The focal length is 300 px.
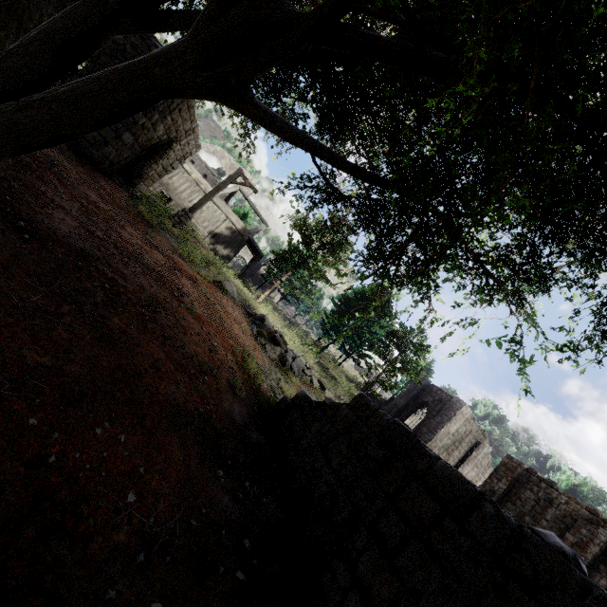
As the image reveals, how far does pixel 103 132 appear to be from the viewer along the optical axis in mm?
10406

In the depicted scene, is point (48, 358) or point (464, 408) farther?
point (464, 408)

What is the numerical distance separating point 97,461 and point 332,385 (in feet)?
55.7

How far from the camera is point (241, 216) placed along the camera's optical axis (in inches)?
1786

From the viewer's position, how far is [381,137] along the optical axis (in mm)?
4207

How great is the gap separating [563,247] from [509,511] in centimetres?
2457

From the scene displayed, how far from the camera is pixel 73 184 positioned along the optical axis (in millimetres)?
8398

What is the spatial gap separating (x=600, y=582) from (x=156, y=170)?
99.8 ft

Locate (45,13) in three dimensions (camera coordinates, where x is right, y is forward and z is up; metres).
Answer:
(-4.88, 5.75, 5.49)

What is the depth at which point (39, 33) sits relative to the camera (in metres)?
2.78

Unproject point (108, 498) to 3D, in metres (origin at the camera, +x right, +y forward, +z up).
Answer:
(-1.87, 2.91, -1.87)

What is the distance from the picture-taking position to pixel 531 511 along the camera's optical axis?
19.1 meters

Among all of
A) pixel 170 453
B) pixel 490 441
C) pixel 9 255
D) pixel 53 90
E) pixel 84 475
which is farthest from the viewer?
pixel 490 441

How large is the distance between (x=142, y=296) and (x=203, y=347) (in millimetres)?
1750

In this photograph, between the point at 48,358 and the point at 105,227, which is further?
the point at 105,227

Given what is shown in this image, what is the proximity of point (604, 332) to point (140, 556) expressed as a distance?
15.9 ft

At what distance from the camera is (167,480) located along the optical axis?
11.8 feet

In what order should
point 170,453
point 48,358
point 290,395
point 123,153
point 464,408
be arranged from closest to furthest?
point 48,358, point 170,453, point 290,395, point 123,153, point 464,408

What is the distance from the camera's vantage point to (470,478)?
2936cm

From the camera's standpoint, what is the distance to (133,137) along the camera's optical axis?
37.0ft

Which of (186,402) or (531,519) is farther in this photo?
(531,519)

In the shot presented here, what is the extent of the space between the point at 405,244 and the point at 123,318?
4.68 m

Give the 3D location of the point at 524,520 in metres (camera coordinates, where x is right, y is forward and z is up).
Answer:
(13.85, 18.98, -13.56)
